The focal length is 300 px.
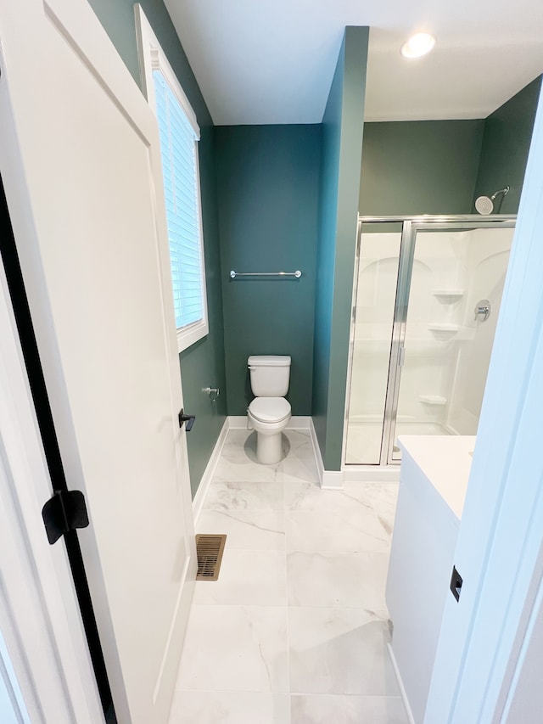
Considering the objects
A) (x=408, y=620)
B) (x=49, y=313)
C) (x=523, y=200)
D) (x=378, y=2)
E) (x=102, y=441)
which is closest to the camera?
(x=523, y=200)

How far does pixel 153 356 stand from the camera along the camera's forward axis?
0.92 m

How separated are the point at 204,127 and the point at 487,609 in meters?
2.68

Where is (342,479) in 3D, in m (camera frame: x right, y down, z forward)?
(0.49, 0.81, 2.04)

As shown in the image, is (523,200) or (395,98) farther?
(395,98)

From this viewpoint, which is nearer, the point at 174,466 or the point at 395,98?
the point at 174,466

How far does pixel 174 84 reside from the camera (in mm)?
1426

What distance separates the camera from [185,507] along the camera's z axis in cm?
126

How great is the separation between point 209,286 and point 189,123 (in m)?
0.95

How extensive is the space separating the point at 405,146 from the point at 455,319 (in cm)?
144

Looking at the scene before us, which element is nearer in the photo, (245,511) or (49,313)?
(49,313)

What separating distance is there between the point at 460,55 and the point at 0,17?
2.30m

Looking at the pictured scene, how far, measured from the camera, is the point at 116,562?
66 cm

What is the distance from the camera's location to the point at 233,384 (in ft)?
9.34

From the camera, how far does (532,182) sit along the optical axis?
0.37 m

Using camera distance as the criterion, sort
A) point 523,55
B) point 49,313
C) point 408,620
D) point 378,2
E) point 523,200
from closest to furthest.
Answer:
1. point 523,200
2. point 49,313
3. point 408,620
4. point 378,2
5. point 523,55

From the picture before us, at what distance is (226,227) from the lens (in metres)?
2.53

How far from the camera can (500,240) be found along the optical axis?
206 centimetres

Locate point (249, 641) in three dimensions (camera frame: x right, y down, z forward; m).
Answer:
(-0.09, 1.12, 1.19)

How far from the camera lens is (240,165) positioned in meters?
2.41

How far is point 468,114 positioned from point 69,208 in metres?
3.02

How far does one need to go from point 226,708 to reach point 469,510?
1162 millimetres

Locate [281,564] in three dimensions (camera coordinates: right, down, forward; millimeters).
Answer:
(50, 1028, 1504)
